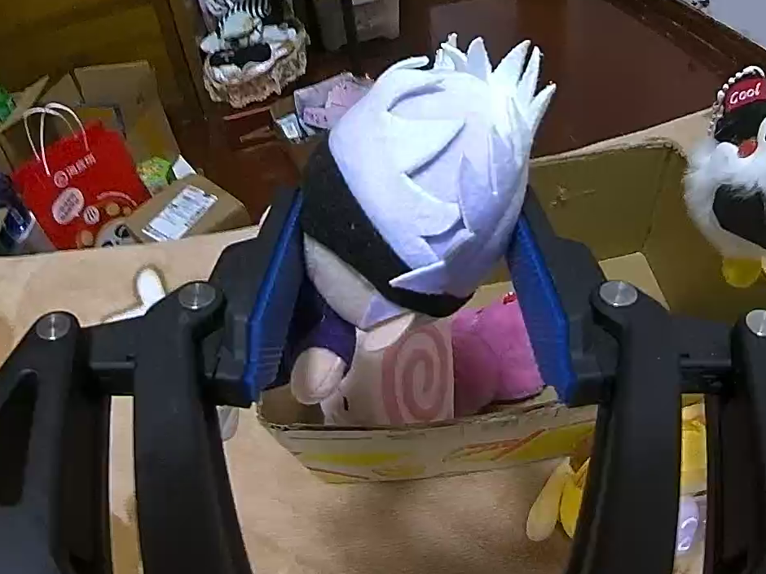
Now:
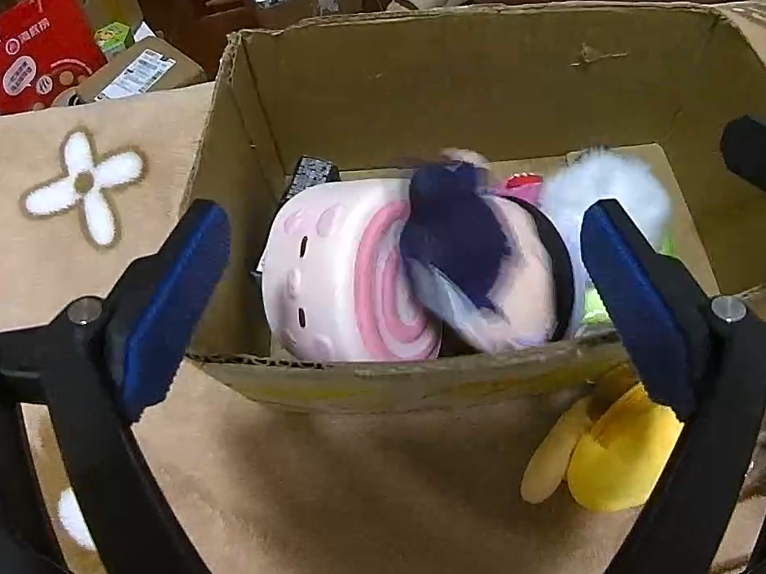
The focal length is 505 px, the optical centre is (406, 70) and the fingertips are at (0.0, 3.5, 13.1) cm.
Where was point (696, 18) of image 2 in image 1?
[652, 153]
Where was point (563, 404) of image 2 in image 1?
[555, 465]
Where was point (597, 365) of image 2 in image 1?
[575, 427]
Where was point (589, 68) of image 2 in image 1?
[566, 204]
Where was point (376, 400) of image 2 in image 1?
[408, 465]
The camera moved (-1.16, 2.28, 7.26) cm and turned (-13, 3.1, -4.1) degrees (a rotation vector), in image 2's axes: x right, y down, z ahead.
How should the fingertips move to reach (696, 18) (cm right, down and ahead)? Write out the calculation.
Same point in image 1: (652, 153)
Lens distortion: too large to triangulate
Depth ≈ 22.6 cm
Right of the camera ≈ 14.8 cm
Down from the camera ≈ -2.7 cm
From the fingertips = (right, down, depth) − fingertips = (14.8, -2.7, 22.6) − (0.0, 3.5, 13.1) = (14.8, -6.2, 9.5) cm
If I closed now, would that point be between the fingertips? no
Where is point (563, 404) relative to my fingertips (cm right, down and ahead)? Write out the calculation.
Same point in image 1: (555, 465)
Lens distortion: too large to triangulate
Depth ≈ 18.6 cm
Right of the camera ≈ 7.2 cm
Down from the camera ≈ 15.4 cm
From the fingertips = (right, down, depth) − fingertips = (7.2, 15.4, 18.6) − (0.0, 3.5, 13.1) = (7.2, 11.9, 5.5) cm
If I closed now, would that point be between the fingertips? no
